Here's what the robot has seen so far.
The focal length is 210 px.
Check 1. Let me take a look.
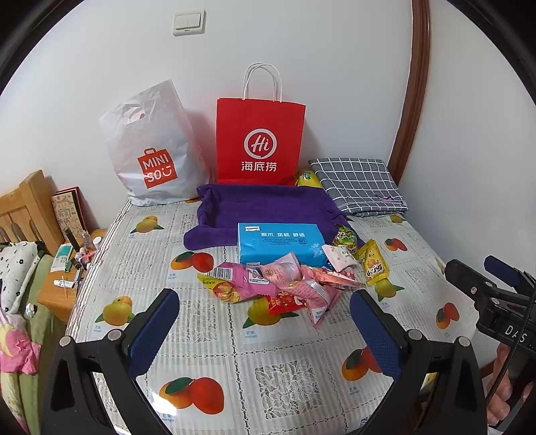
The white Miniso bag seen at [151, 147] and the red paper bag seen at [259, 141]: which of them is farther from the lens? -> red paper bag
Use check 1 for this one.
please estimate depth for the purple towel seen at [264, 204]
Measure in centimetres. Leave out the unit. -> 54.8
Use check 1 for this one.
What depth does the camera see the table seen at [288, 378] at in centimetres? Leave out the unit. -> 21.9
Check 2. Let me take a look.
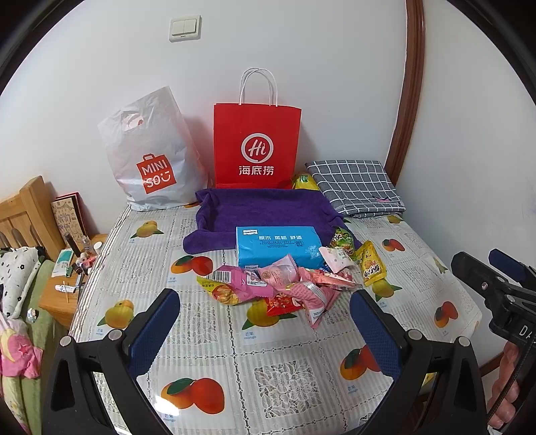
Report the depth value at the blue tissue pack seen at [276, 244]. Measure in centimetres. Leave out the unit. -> 35.3
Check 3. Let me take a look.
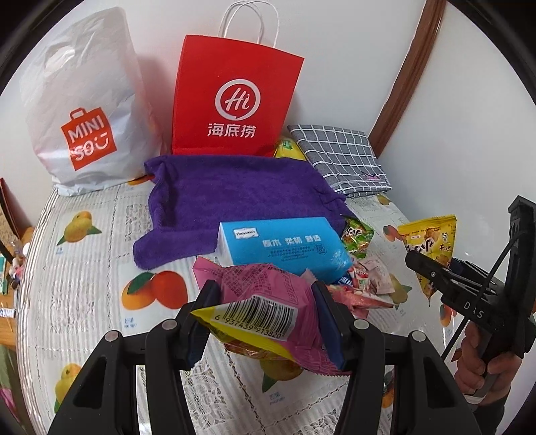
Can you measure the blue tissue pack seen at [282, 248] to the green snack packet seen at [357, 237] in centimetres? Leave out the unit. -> 14.5
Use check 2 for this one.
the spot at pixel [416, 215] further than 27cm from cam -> yes
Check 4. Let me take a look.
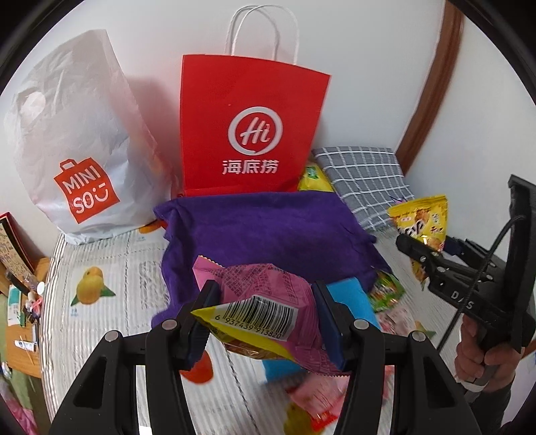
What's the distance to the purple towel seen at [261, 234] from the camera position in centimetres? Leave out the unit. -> 34.9
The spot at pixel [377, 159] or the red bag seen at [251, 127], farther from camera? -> spot at pixel [377, 159]
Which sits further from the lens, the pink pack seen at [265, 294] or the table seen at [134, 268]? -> table
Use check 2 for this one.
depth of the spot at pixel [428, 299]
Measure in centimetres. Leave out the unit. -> 32.3
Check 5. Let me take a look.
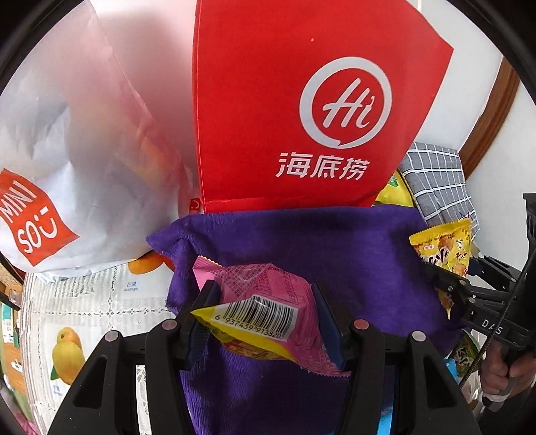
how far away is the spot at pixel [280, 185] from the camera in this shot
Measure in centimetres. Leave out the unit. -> 18.9
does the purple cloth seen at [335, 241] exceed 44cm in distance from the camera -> no
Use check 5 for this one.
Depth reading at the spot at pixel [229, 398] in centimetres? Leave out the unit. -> 12.2
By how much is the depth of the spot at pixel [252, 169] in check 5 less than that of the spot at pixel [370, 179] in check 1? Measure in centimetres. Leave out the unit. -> 48.4
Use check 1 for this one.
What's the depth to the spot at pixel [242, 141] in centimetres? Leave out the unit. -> 48.7
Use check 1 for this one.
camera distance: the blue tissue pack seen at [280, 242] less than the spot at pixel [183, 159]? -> yes
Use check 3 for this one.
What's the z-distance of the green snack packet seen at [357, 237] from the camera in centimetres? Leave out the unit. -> 29.8
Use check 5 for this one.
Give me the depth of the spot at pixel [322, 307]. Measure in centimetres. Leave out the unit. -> 8.8
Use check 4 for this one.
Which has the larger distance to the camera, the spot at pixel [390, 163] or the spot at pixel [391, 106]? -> spot at pixel [390, 163]
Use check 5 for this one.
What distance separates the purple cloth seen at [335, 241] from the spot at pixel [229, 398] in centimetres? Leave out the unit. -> 19.9
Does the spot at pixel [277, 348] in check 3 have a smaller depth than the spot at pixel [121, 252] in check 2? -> yes
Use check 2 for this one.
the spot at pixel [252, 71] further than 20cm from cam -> yes
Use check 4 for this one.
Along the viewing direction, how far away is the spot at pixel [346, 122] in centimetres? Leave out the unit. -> 44.4
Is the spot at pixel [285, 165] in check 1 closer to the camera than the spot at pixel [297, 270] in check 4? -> no
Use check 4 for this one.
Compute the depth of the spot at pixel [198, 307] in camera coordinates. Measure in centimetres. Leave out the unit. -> 8.3
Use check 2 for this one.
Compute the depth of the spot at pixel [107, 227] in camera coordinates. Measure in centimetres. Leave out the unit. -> 66.7
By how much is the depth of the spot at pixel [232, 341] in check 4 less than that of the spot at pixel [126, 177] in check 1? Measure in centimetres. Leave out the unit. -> 35.8
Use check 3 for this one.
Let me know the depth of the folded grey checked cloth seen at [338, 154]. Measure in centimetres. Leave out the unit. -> 53.2
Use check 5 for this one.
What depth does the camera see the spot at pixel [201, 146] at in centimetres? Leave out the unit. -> 13.5
